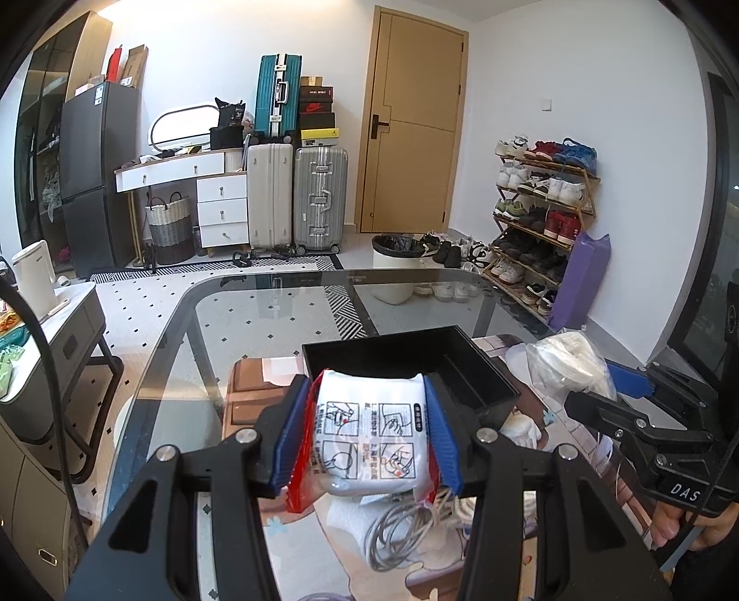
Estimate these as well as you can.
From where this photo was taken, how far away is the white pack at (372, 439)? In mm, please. about 95 mm
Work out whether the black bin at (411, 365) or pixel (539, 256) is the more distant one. pixel (539, 256)
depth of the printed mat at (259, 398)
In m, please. about 0.285 m
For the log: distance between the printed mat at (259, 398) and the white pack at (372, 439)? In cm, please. about 23.1 cm
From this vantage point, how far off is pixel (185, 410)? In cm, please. about 25.3 cm
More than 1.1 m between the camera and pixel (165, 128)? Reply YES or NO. YES
